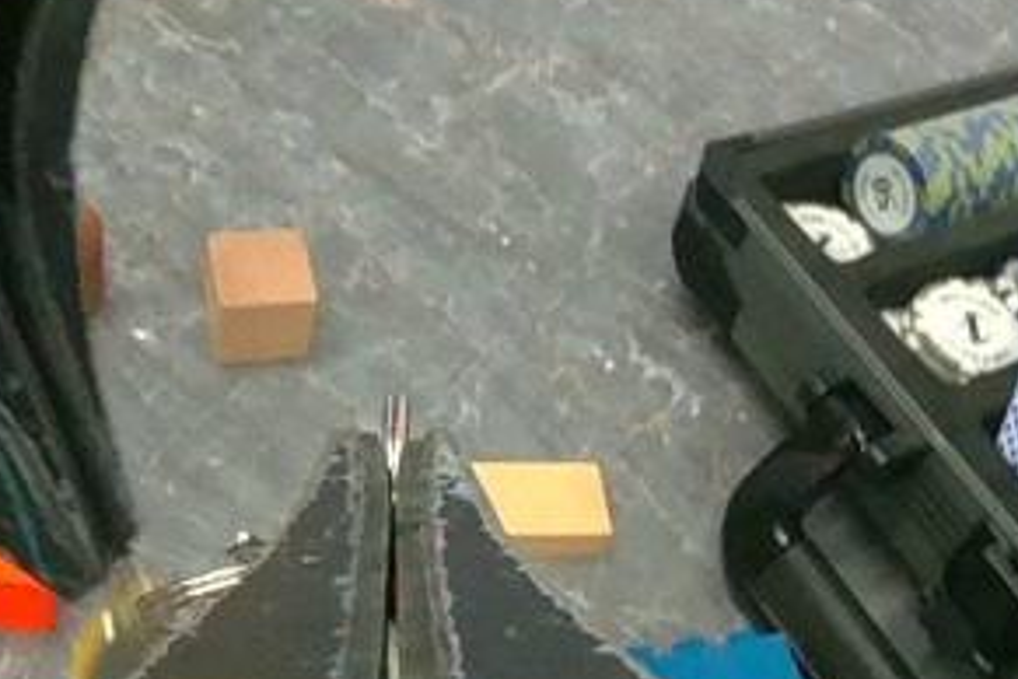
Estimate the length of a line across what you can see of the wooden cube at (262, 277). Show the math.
True size ≈ 4.0 cm
Edges: (262, 232), (262, 362)
Apparent size = 362 - 232 = 130 px
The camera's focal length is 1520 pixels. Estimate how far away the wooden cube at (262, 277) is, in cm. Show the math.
Distance from the camera = focal length × true size / apparent size = 1520 × 4.0 / 130 = 46.8 cm
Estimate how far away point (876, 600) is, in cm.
43.7
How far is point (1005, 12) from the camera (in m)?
0.667
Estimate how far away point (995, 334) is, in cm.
46.8
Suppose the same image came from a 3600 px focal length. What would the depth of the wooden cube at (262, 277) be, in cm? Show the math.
Distance from the camera = focal length × true size / apparent size = 3600 × 4.0 / 130 = 110.8 cm
